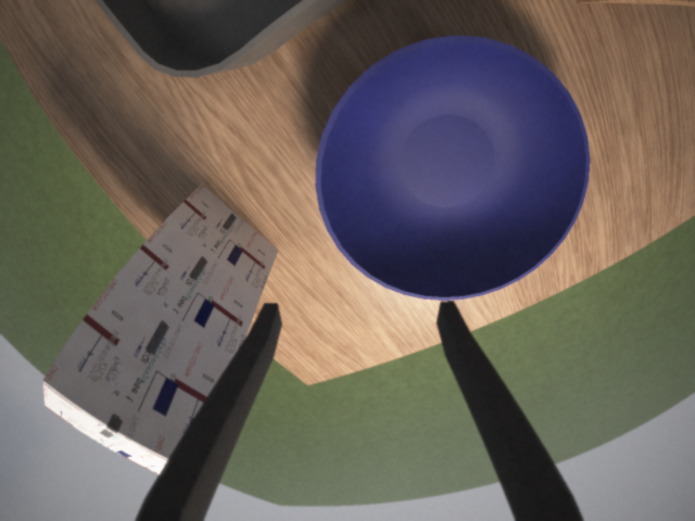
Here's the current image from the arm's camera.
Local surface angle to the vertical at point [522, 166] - 56°
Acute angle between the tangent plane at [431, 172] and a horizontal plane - 0°
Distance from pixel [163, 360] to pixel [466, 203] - 20.7 cm
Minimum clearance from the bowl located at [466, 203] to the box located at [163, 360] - 6.2 cm
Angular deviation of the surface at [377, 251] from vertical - 30°
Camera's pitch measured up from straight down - 37°
